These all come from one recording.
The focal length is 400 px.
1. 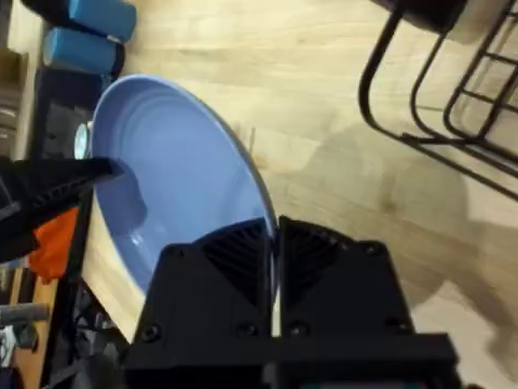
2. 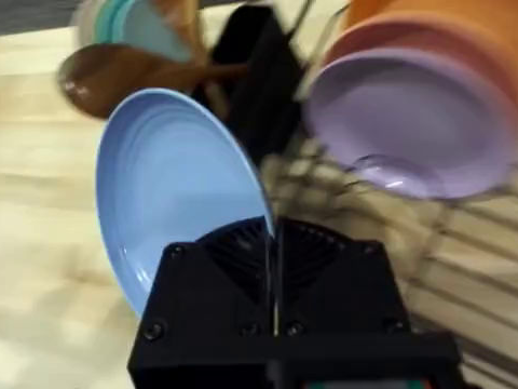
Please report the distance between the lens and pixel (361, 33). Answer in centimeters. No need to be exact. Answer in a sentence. Pixel (361, 33) sits about 32 cm away.
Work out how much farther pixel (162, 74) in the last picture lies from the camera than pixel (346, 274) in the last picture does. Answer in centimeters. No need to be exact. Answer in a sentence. It's 20 cm deeper.
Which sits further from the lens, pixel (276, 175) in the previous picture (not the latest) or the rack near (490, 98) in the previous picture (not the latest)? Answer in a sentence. Pixel (276, 175) in the previous picture (not the latest) is more distant.
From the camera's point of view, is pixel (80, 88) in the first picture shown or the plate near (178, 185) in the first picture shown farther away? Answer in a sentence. It would be pixel (80, 88) in the first picture shown.
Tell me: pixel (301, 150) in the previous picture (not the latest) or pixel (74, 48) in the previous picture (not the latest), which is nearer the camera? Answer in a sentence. Pretty sure it's pixel (301, 150) in the previous picture (not the latest).
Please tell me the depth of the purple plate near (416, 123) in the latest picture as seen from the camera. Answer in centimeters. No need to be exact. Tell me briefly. Approximately 33 cm.
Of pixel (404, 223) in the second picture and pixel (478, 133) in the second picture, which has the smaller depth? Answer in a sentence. I'd say pixel (478, 133) in the second picture.
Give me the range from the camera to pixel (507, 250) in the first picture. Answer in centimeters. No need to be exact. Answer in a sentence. It's roughly 26 cm from the lens.
